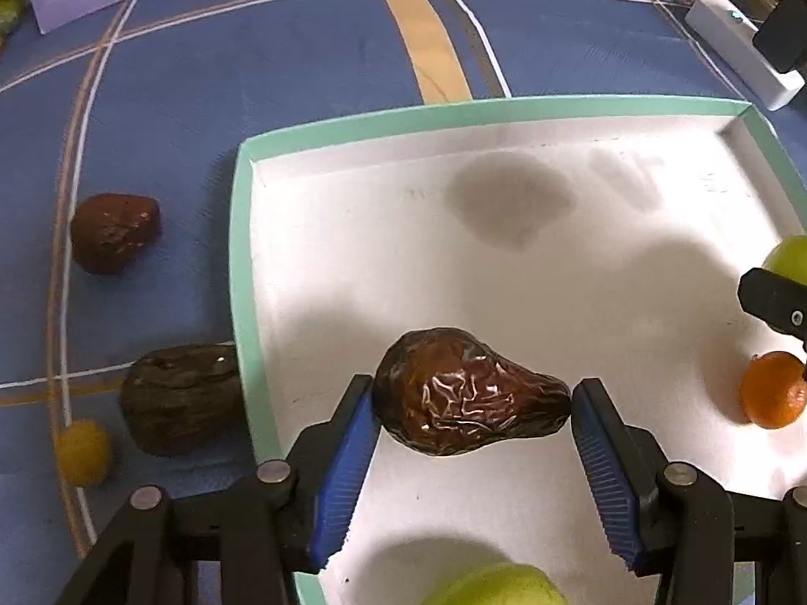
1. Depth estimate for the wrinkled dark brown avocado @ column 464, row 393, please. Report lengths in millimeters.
99
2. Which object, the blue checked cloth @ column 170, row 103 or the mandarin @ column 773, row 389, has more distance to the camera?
blue checked cloth
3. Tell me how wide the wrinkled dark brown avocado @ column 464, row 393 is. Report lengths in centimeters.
2.8
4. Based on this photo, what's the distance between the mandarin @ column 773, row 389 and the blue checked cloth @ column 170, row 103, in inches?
12.8
